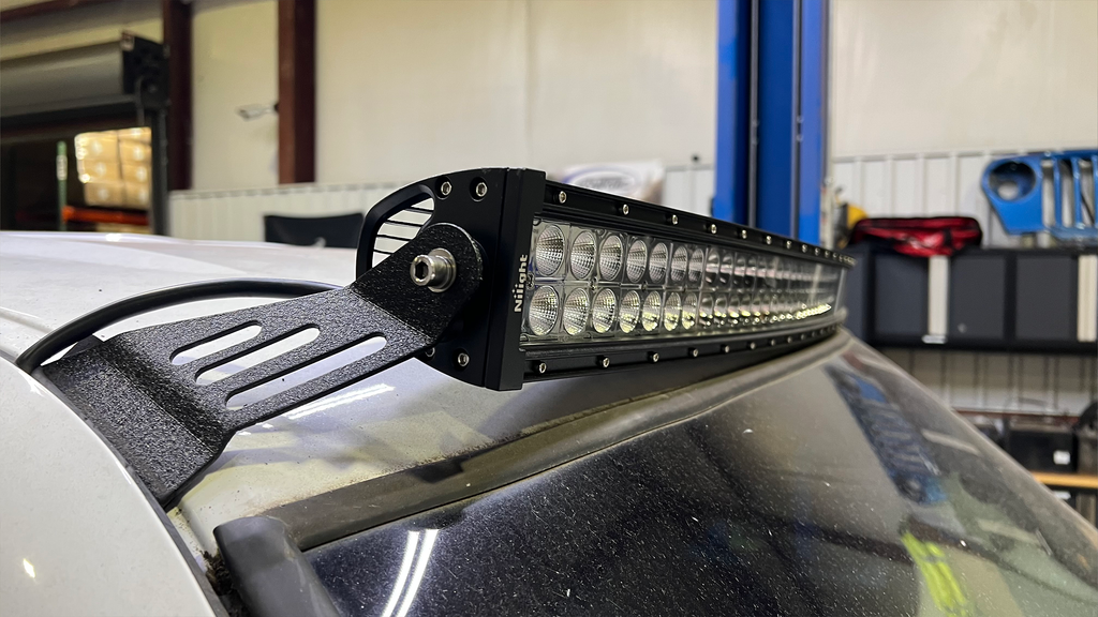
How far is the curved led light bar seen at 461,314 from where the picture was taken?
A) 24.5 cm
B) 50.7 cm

B

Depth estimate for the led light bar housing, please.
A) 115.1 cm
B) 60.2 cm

B

